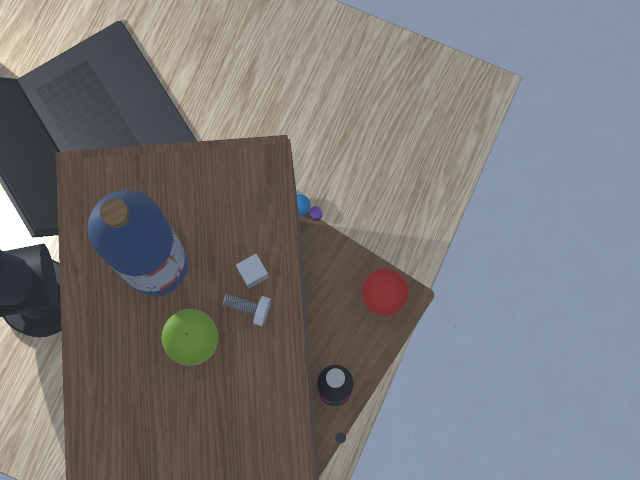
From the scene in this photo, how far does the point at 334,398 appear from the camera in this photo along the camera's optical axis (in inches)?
75.31

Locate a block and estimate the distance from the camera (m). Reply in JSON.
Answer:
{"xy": [252, 271], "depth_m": 1.525}

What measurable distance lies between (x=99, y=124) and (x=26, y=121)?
0.433ft

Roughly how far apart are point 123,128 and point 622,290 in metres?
1.31

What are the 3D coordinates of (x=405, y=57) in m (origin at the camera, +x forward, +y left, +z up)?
(2.189, -0.161, 0.345)

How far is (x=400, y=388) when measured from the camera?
2749 millimetres

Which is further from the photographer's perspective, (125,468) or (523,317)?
(523,317)

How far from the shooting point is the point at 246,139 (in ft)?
5.23

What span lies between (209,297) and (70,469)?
286mm

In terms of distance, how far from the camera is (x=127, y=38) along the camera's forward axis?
86.17 inches

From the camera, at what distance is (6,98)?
82.84 inches

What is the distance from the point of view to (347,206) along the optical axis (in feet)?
6.99

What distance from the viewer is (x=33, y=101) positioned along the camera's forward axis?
216.5cm

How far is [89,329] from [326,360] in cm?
62.6

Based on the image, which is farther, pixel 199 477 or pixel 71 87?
pixel 71 87

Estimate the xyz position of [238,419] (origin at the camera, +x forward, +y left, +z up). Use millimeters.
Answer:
(1517, 107, -235)

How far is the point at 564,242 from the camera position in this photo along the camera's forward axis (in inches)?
110.93

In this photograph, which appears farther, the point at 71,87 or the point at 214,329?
the point at 71,87
